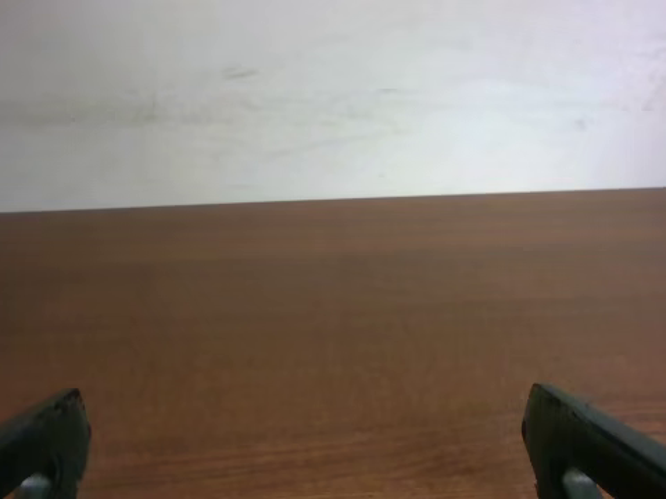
> distance from camera to the surface at (312,100) (centimetres)? Leave out the unit.
57.1
> Between the surface at (70,21) and the surface at (114,336), which is nearer the lens?
surface at (114,336)
> Is the surface at (404,455) more distant from the camera than 10 centimeters? (Y/N)
Y
> Does the gap between the lens and the surface at (477,390) exceed 20 centimeters? (Y/N)
Y
